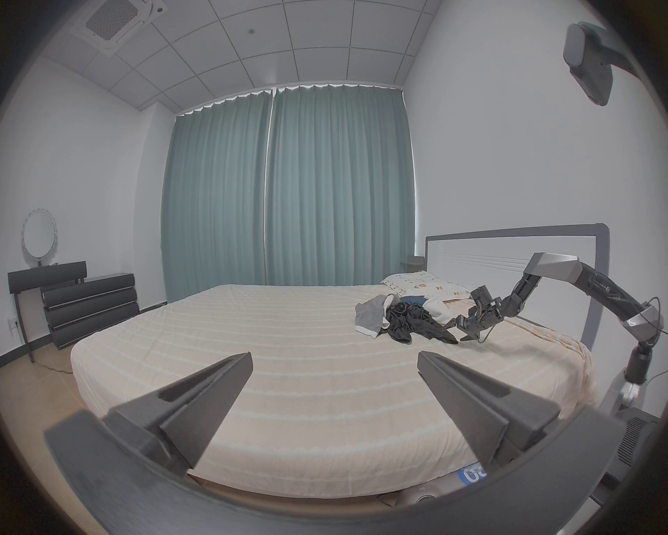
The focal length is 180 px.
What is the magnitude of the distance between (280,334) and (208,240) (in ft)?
6.25

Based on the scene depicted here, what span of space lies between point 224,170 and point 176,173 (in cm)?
83.1

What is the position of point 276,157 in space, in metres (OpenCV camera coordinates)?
(-0.653, -1.265, 1.831)

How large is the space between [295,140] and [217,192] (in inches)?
43.77

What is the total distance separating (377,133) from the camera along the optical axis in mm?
1806

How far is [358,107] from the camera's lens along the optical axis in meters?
1.76

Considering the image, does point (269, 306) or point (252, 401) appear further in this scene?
point (269, 306)

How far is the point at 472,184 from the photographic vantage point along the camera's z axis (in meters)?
0.95

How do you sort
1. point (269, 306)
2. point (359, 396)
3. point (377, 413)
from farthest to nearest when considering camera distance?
1. point (269, 306)
2. point (359, 396)
3. point (377, 413)

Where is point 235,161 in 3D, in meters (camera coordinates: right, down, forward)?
(-1.177, -1.278, 1.828)

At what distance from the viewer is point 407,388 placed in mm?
385

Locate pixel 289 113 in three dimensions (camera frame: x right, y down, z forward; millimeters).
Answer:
(-529, -1883, 1764)

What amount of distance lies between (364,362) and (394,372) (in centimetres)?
9.8

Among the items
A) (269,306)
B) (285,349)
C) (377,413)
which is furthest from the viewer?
(269,306)

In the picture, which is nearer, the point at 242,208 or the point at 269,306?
the point at 269,306

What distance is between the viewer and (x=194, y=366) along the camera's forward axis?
42.7 cm

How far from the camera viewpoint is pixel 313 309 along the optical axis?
3.321ft

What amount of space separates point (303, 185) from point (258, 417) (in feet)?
6.58

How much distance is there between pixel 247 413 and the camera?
304 millimetres

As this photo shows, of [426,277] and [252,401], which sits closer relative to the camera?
[252,401]

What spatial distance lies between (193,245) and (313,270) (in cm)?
158.7

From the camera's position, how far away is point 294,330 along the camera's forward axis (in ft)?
2.44

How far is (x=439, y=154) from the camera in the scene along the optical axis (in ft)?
4.22
